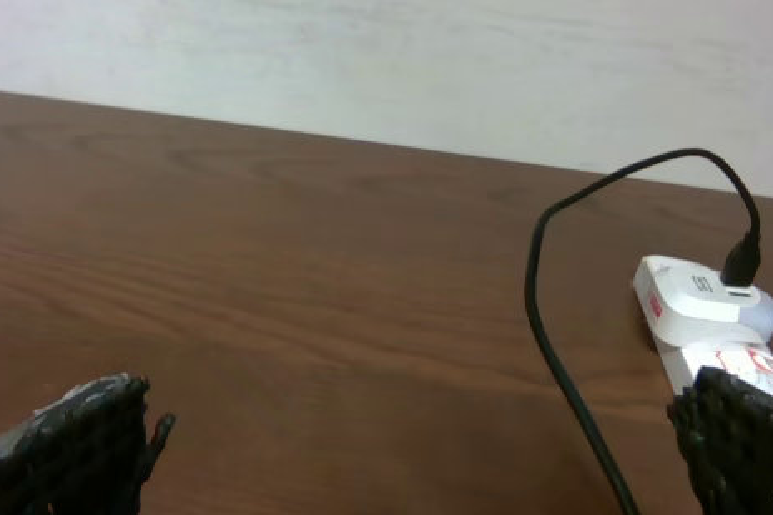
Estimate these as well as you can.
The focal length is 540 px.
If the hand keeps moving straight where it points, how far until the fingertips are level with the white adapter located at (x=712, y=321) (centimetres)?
19 centimetres
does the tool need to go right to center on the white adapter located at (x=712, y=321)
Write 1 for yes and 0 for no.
1
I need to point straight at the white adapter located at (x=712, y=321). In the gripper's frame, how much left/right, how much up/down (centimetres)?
right 18 centimetres; down 11 centimetres
